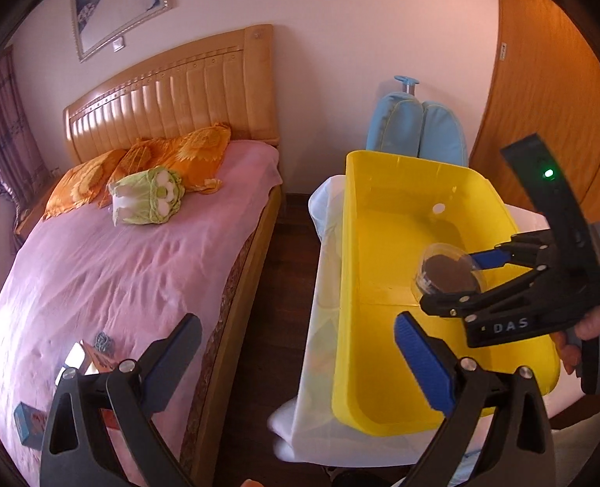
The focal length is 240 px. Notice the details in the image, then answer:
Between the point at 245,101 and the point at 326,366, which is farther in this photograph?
the point at 245,101

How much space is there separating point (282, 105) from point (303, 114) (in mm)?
115

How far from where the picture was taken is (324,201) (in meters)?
0.538

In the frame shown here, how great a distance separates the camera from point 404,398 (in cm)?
20.9

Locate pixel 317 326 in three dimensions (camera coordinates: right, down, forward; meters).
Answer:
(0.021, 0.101, 0.279)

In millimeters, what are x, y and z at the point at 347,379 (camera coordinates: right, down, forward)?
(31, 87, 133)

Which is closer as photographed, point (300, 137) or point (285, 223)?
point (300, 137)

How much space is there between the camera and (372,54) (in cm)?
77.0

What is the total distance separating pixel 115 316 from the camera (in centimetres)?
52.7

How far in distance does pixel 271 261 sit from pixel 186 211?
1.854ft

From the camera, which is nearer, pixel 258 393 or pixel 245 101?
pixel 258 393

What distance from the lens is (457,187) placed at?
324mm

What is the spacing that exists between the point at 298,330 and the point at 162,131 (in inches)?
49.54

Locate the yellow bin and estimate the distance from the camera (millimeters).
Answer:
(397, 236), 364 millimeters

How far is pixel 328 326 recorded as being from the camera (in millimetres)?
278

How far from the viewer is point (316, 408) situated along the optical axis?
212 mm

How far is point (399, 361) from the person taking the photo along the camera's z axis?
239mm

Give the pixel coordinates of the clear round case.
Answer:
[448, 274]

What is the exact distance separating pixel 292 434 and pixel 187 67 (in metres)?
1.348
